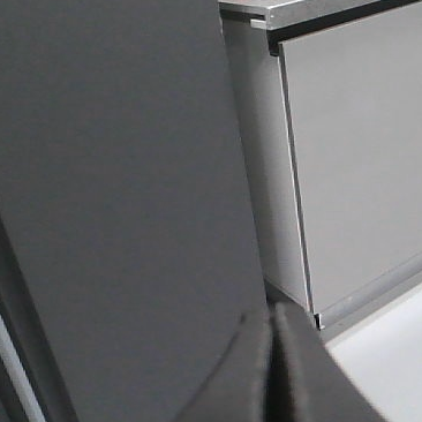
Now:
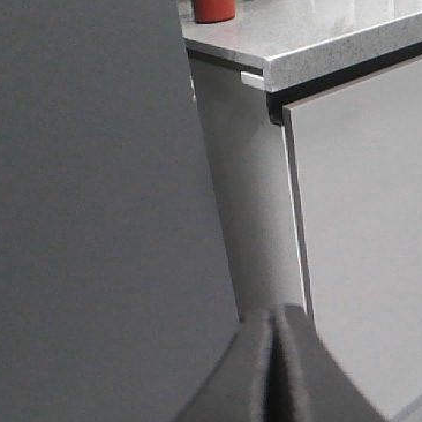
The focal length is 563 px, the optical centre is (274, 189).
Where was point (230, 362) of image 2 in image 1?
on the gripper
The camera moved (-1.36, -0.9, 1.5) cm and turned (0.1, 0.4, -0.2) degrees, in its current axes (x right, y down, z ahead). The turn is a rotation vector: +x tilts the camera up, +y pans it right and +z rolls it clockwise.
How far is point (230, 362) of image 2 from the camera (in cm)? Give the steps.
Match in image 1: it moves with the camera, so can't triangulate
Depth ≈ 9.0 cm
